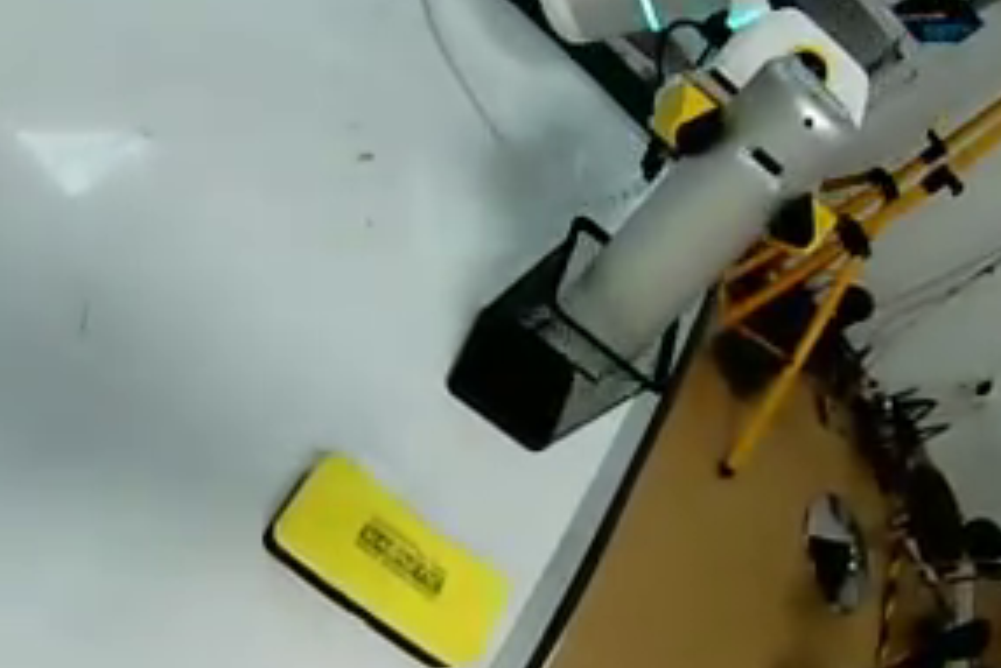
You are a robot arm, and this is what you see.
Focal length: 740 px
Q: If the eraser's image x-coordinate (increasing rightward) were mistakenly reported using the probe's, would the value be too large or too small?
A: Too large.
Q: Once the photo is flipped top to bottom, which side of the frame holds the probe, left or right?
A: Right.
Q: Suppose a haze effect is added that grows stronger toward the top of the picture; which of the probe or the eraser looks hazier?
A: The probe.
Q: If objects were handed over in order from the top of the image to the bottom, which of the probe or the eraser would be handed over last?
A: The eraser.
